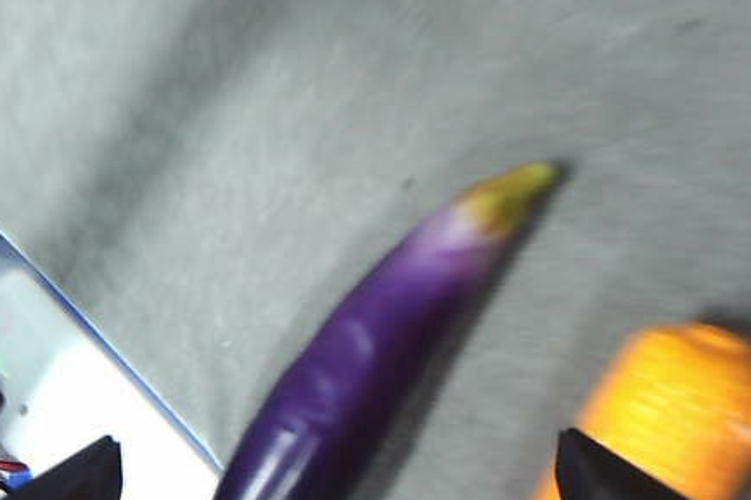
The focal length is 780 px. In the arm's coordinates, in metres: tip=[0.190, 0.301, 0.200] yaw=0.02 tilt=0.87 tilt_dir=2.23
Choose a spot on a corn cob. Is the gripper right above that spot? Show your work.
Corn cob: pixel (684, 419)
Where the gripper would land: (639, 484)
Offset right in the picture ~ 0.023 m
Offset up in the picture ~ 0.018 m
Picture right, in the arm's axes = (cos(yaw), sin(yaw)) = (cos(0.02), sin(0.02)) = (1.000, 0.020)
Picture up, in the arm's axes = (-sin(yaw), cos(yaw)) = (-0.020, 1.000)
Move = offset right * picture right + offset up * picture up = 0.023 * (1.000, 0.020) + 0.018 * (-0.020, 1.000) = (0.023, 0.018) m
New position = tip + move = (0.190, 0.301) + (0.023, 0.018) = (0.213, 0.319) m
Distance to move = sqrt(0.023**2 + 0.018**2) = 0.029 m
Lined up (within 0.02 m)? 0.029 >= 0.02, so no
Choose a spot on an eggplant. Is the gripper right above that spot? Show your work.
Eggplant: pixel (360, 384)
Where the gripper would land: (639, 484)
Offset right in the picture ~ -0.085 m
Offset up in the picture ~ 0.035 m
Picture right, in the arm's axes = (cos(yaw), sin(yaw)) = (cos(0.02), sin(0.02)) = (1.000, 0.020)
Picture up, in the arm's axes = (-sin(yaw), cos(yaw)) = (-0.020, 1.000)
Move = offset right * picture right + offset up * picture up = -0.085 * (1.000, 0.020) + 0.035 * (-0.020, 1.000) = (-0.086, 0.033) m
New position = tip + move = (0.190, 0.301) + (-0.086, 0.033) = (0.104, 0.334) m
Distance to move = sqrt((-0.086)**2 + 0.033**2) = 0.092 m
Lined up (within 0.02 m)? 0.092 >= 0.02, so no
